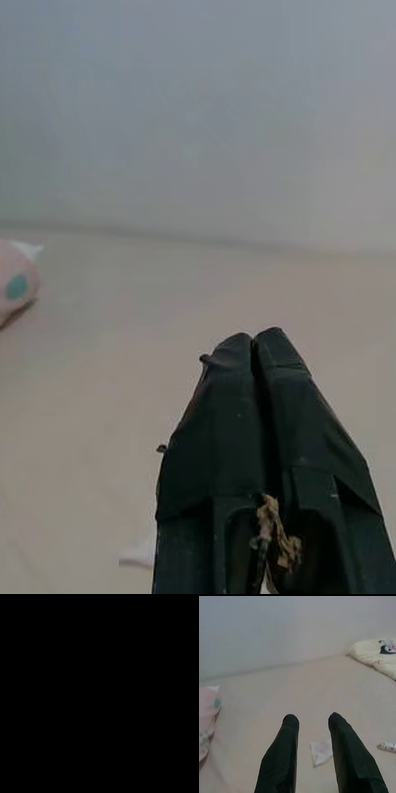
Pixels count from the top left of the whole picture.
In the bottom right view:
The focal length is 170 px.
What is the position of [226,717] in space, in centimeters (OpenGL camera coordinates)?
(-28.1, -9.0, -66.9)

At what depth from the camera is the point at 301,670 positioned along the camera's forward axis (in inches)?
36.63

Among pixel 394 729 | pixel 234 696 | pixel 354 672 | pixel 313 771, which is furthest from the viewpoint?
pixel 354 672

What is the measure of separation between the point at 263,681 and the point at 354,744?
817 millimetres

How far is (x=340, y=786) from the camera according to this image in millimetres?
74

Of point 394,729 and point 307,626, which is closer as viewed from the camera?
point 394,729

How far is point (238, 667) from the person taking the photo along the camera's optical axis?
3.021 feet

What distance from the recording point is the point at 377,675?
2.853 feet

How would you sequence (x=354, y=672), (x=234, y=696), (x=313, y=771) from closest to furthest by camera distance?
(x=313, y=771), (x=234, y=696), (x=354, y=672)

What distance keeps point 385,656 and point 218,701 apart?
0.880 m

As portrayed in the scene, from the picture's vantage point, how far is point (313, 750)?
0.518m

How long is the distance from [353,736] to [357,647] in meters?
1.047

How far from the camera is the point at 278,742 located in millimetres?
76

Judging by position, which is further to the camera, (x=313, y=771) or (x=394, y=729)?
(x=394, y=729)

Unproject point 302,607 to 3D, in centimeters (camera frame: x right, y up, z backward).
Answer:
(2.4, 45.0, -86.3)

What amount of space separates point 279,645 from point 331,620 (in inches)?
12.86

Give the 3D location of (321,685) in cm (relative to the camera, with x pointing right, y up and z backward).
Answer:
(11.8, 4.3, -80.7)

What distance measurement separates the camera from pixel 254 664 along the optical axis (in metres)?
0.941

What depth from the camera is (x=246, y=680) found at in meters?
0.881

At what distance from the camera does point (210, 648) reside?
0.840 metres

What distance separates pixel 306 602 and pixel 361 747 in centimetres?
93.0

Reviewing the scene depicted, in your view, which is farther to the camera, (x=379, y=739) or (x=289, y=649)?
(x=289, y=649)

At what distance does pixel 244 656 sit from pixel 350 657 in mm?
636
